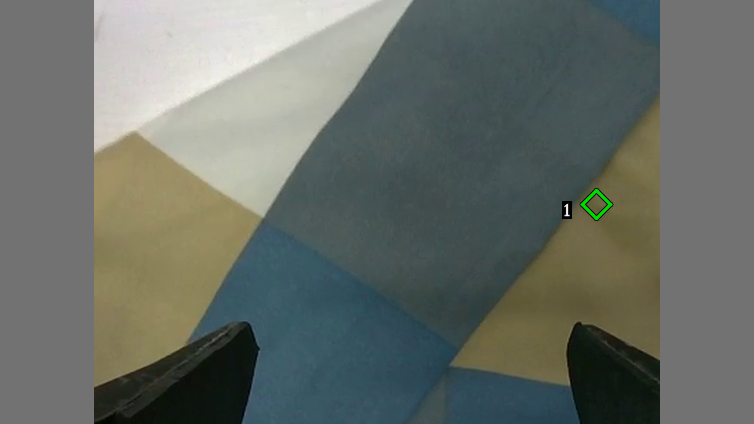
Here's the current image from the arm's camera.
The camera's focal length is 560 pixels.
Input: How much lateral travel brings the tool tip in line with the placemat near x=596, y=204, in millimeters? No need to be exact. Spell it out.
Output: Seventy-four millimetres right
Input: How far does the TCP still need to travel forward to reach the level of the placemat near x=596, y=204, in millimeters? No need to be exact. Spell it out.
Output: Seventy-nine millimetres
